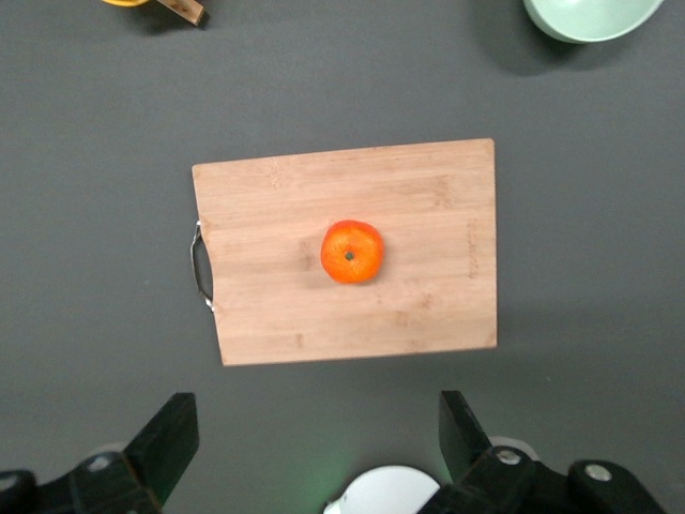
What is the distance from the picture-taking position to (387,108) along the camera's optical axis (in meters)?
0.452

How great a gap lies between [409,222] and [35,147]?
432mm

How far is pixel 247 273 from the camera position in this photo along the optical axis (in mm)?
478

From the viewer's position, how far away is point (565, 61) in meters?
0.438

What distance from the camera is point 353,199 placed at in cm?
45.9

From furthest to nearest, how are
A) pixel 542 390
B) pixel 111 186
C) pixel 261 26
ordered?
pixel 542 390 > pixel 111 186 > pixel 261 26

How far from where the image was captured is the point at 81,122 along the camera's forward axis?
0.461m

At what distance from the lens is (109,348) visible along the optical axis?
51.3 centimetres

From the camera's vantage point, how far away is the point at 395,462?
535mm

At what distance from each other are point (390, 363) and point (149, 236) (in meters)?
0.325

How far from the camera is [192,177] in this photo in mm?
471

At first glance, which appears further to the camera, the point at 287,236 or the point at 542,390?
the point at 542,390

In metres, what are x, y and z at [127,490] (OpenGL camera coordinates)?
(-0.047, -0.050, -0.089)

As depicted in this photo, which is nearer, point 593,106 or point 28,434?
point 593,106

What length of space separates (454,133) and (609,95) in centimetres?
17.0

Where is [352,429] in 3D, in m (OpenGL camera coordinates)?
(0.009, -0.215, -0.528)

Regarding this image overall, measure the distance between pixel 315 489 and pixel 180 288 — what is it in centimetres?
31.7

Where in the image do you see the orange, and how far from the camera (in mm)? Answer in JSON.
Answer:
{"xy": [352, 252], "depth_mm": 415}
